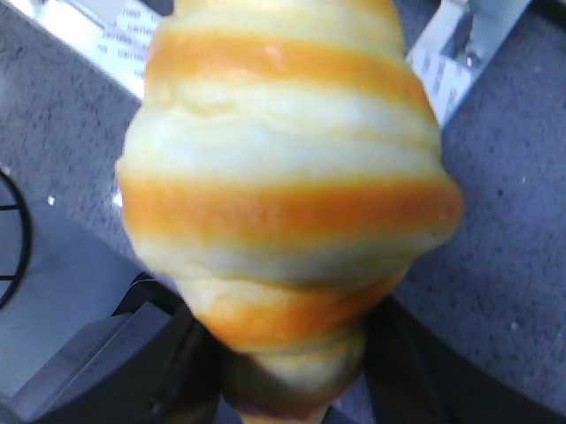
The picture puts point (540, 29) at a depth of 242 mm.
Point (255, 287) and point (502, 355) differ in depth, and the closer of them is point (255, 287).
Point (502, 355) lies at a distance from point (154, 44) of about 231 mm.
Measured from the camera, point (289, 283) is 78 mm away.
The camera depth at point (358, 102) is 77 mm.
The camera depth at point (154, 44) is 90 mm.
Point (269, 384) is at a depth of 89 mm.
